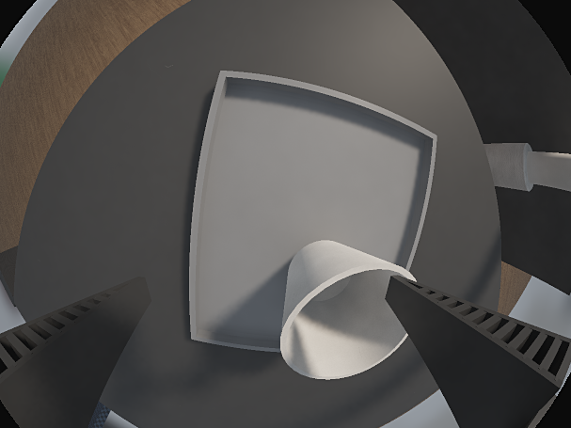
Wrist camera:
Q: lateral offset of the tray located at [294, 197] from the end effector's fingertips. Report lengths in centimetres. Best guess: 2.1 centimetres right.
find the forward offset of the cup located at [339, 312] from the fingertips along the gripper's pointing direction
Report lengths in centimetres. Roughly 5.8 centimetres ahead of the tips.
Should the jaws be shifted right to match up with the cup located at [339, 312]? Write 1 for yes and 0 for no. 1
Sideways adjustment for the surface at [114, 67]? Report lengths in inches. 6.1 inches left, approximately.
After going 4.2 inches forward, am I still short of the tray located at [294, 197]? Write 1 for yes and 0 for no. 0
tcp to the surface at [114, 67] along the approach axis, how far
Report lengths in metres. Looks like 0.085 metres.
